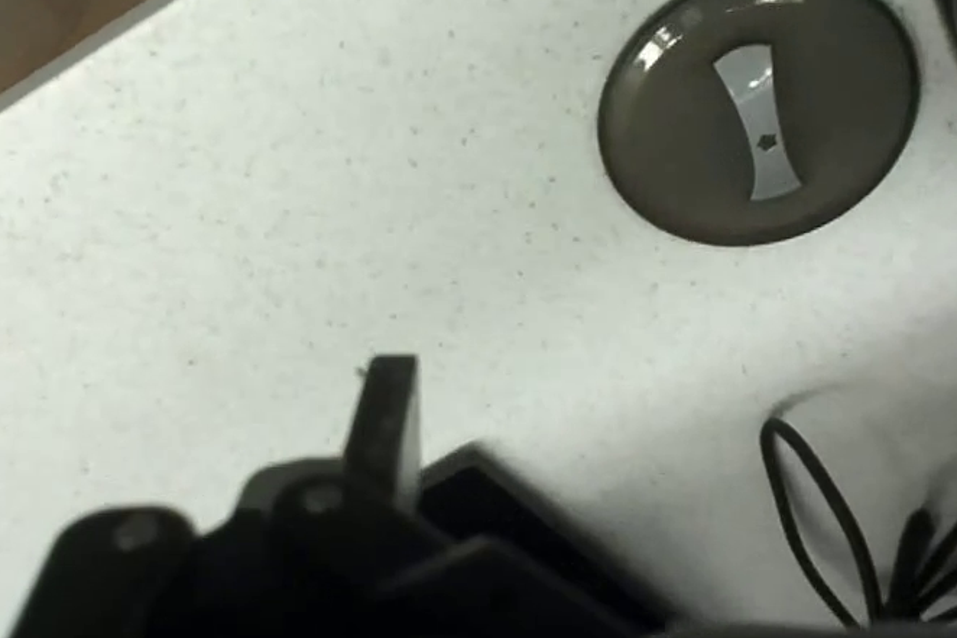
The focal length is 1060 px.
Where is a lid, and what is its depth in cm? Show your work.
Pixel: (823, 116)
Opposite edges: (598, 132), (919, 79)
Apparent size = √((919 - 598)² + (132 - 79)²) = 325 px
Actual size ≈ 11.2 cm
Depth = focal length · actual size / apparent size = 1060 · 11.2 / 325 = 36.5 cm
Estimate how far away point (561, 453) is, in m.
0.491
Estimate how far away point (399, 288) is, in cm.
43.0
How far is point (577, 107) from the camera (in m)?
0.380
